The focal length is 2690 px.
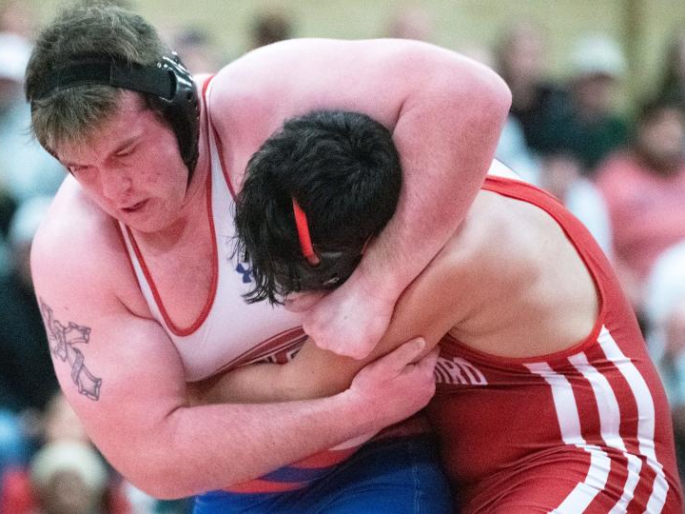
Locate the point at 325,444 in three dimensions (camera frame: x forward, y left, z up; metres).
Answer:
(6.25, 0.04, -0.44)

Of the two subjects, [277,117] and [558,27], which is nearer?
[277,117]

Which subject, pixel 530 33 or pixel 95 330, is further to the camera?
pixel 530 33

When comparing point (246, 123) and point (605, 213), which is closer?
point (246, 123)

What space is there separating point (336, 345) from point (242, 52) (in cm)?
978

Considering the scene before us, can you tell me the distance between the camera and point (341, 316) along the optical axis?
5879 mm

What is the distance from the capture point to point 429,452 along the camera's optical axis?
6.76m

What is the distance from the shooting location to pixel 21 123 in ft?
42.1

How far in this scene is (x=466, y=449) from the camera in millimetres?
6601

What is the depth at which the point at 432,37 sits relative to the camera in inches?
646

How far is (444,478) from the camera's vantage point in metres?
6.71

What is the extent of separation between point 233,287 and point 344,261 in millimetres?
655

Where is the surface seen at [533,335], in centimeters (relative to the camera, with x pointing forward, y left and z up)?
(609, -43, -18)

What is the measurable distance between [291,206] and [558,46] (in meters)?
12.7

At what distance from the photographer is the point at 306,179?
558 cm

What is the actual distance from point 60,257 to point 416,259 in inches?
40.7

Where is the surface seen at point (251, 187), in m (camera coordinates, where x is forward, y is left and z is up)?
(5.72, 0.19, 0.15)

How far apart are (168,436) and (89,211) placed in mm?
605

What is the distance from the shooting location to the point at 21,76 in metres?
12.9

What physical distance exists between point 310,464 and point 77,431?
173 inches

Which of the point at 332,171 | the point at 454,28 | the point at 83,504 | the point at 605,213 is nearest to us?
the point at 332,171

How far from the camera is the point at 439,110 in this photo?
591 centimetres

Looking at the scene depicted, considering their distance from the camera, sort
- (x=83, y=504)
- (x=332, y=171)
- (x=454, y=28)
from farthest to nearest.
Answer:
1. (x=454, y=28)
2. (x=83, y=504)
3. (x=332, y=171)
